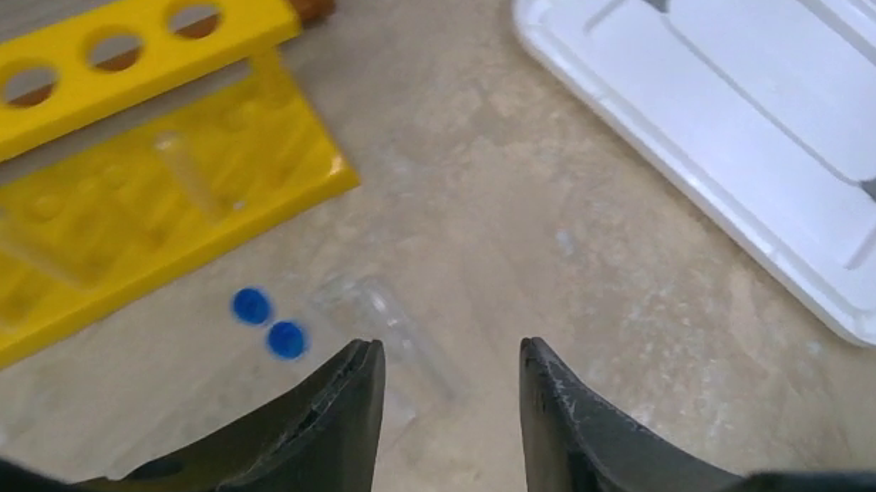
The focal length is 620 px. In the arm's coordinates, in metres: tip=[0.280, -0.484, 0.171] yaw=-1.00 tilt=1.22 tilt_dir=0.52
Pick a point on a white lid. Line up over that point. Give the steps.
White lid: pixel (825, 128)
Spot straight below the gripper: (415, 418)
Error right in the image: about 0.246 m
Error up in the image: about 0.178 m
Image right, in the arm's axes = (cos(yaw), sin(yaw)) = (cos(-1.00), sin(-1.00)) = (0.540, -0.841)
Image up, in the arm's axes = (-sin(yaw), cos(yaw)) = (0.841, 0.540)
Move = error right * image right + error up * image up = 0.246 * (0.540, -0.841) + 0.178 * (0.841, 0.540) = (0.283, -0.111) m
New position = tip + move = (0.280, -0.484) + (0.283, -0.111) = (0.563, -0.595) m
Length of the move = sqrt(0.283^2 + (-0.111)^2) = 0.304 m
Already lined up (within 0.02 m)? 0.304 >= 0.02, so no
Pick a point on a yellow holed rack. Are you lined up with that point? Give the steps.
Yellow holed rack: pixel (155, 232)
Spot straight below the gripper: (415, 418)
Error right in the image: about -0.125 m
Error up in the image: about 0.079 m
Image right, in the arm's axes = (cos(yaw), sin(yaw)) = (cos(-1.00), sin(-1.00)) = (0.540, -0.841)
Image up, in the arm's axes = (-sin(yaw), cos(yaw)) = (0.841, 0.540)
Move = error right * image right + error up * image up = -0.125 * (0.540, -0.841) + 0.079 * (0.841, 0.540) = (-0.001, 0.148) m
New position = tip + move = (0.280, -0.484) + (-0.001, 0.148) = (0.279, -0.336) m
Length of the move = sqrt((-0.001)^2 + 0.148^2) = 0.148 m
Lined up (within 0.02 m)? 0.148 >= 0.02, so no
